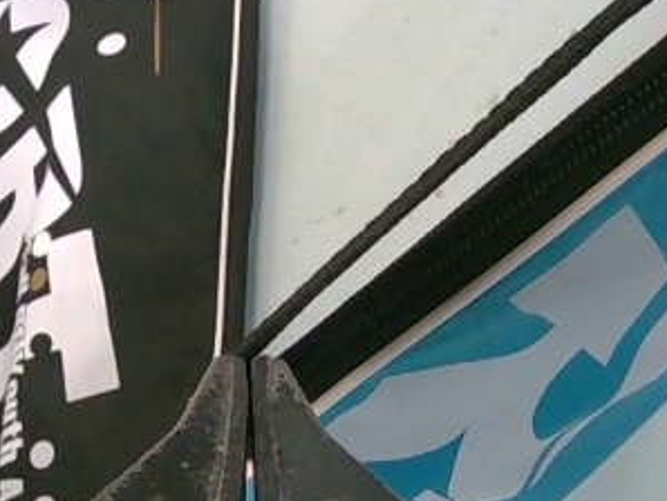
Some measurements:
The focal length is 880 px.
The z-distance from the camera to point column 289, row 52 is 0.468 m.
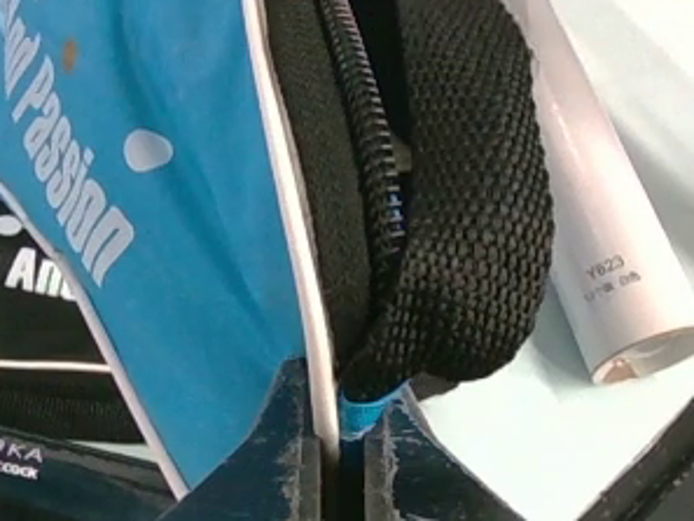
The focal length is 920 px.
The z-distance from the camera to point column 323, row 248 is 0.122 m.
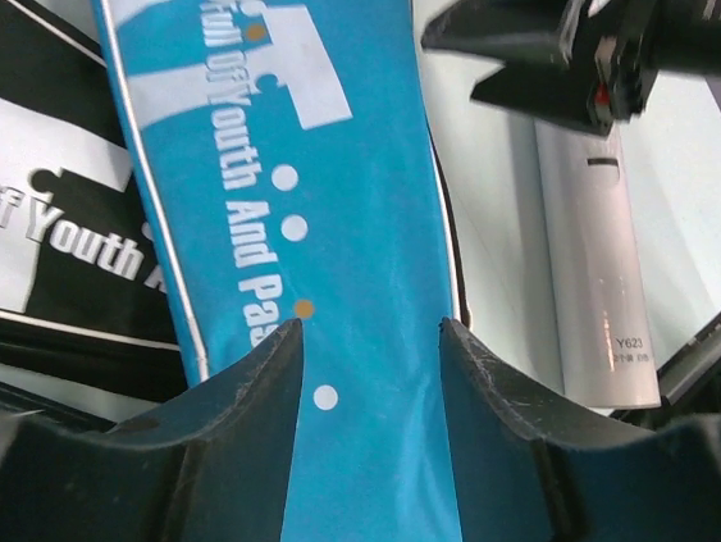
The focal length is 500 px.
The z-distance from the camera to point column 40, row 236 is 0.239 m.
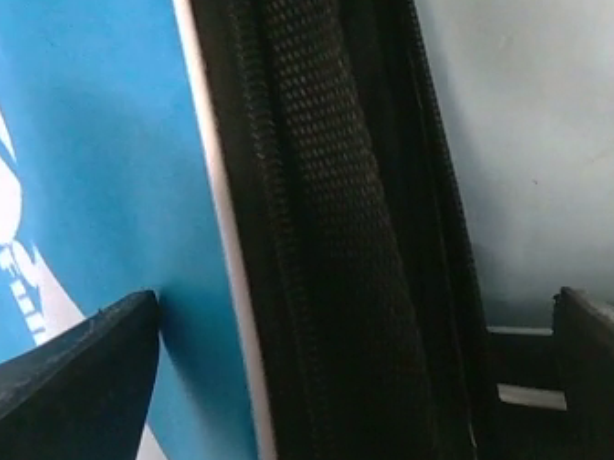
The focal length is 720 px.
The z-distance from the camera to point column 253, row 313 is 0.120 m.
